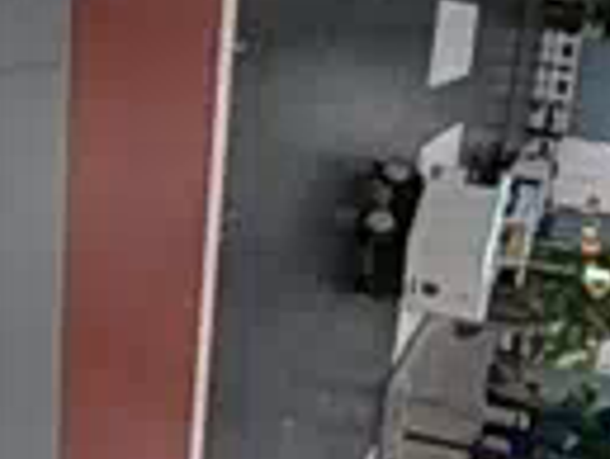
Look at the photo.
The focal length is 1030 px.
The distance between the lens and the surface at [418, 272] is 509.6 centimetres.
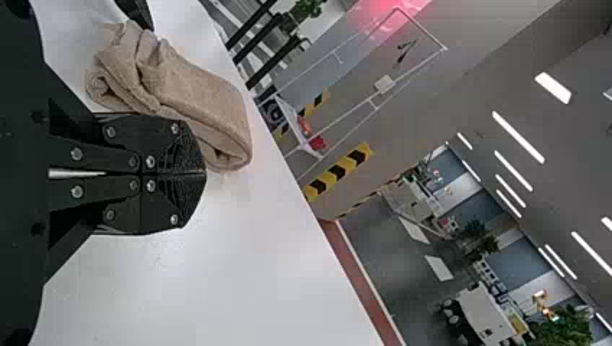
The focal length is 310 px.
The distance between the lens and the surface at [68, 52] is 36.9 centimetres.
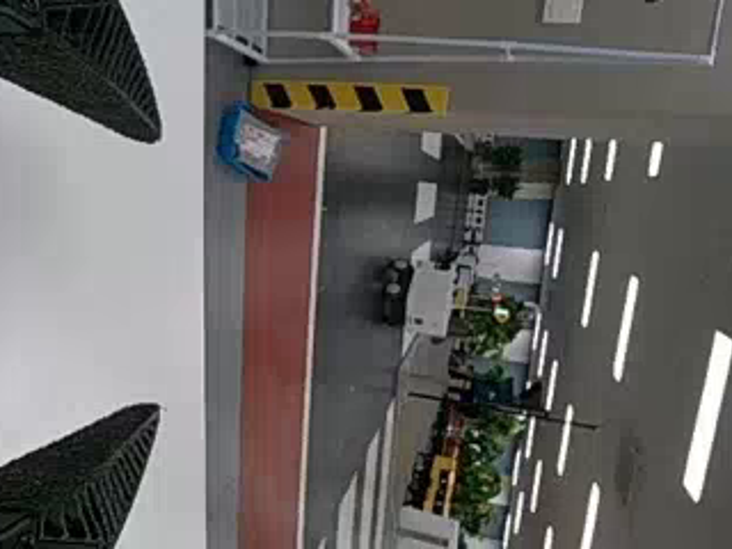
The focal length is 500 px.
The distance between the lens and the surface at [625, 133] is 210.7 centimetres.
